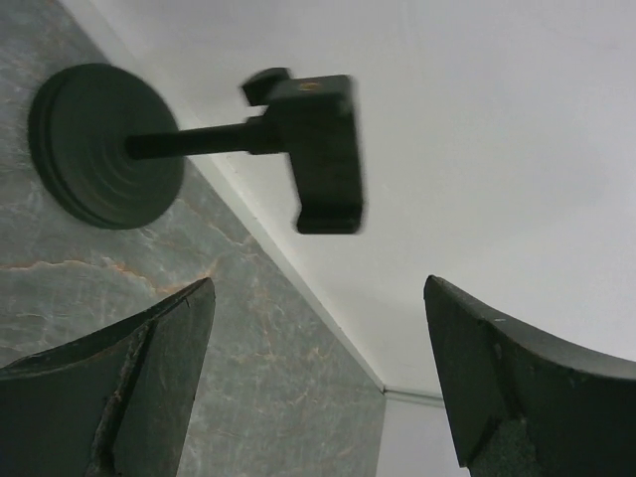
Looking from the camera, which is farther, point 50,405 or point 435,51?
point 435,51

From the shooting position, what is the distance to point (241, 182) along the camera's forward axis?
1.342 ft

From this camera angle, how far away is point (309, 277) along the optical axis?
21.91 inches

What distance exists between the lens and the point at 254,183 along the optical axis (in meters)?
0.41

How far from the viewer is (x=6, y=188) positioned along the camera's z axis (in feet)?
0.71

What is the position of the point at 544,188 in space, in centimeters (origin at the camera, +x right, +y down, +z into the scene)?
(18.9, -4.4, 33.1)

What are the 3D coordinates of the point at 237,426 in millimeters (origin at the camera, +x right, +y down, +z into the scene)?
(-92, 199, 412)

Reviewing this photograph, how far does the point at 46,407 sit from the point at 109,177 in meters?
0.23

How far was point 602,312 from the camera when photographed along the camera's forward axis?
0.48 m

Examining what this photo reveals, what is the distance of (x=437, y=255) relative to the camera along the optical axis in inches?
17.79

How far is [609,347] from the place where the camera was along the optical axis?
1.814ft

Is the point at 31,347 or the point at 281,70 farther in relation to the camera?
the point at 31,347

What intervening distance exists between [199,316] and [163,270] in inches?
8.23

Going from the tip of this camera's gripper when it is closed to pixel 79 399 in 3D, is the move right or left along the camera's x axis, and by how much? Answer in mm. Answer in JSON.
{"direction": "left", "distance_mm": 42}

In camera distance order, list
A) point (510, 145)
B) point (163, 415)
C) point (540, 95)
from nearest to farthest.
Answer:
point (163, 415) < point (540, 95) < point (510, 145)

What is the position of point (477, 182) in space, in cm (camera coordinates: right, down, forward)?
(13.6, -5.1, 34.2)

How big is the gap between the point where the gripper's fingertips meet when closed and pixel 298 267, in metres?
0.39

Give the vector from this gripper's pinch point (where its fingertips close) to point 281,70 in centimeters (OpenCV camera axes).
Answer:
(-1.9, -10.4, 4.5)

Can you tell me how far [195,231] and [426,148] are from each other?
0.710ft

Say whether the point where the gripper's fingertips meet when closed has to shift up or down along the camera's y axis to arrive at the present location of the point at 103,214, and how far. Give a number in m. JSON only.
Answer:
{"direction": "up", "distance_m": 0.036}

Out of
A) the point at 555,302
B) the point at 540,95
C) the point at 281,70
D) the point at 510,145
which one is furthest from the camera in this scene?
the point at 555,302

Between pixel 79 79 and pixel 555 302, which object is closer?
pixel 79 79

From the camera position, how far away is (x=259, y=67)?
11.47 inches

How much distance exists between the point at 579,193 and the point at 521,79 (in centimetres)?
13.0

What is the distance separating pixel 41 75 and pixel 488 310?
0.916 ft

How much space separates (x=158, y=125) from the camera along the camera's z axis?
0.29m

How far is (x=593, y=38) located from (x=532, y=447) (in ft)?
0.82
